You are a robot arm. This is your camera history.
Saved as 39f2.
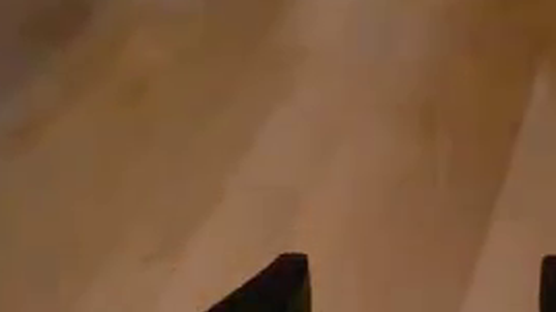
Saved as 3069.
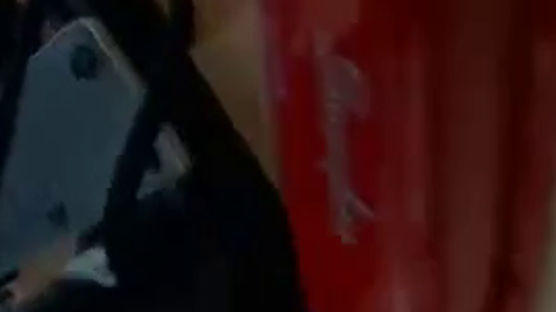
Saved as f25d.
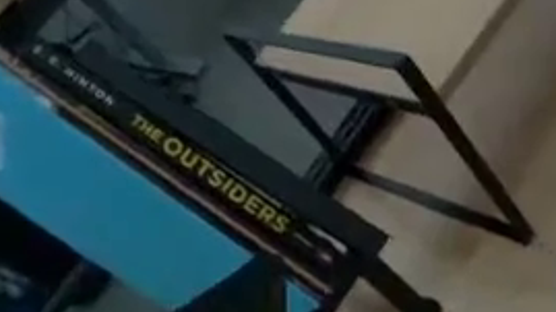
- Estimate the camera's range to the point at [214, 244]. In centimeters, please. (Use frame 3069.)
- about 18 centimetres
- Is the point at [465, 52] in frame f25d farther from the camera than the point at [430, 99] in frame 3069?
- yep
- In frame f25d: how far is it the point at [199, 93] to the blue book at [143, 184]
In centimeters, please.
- about 223 centimetres
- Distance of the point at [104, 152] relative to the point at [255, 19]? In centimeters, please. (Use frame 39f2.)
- about 13 centimetres
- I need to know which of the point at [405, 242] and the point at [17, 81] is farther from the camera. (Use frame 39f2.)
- the point at [17, 81]
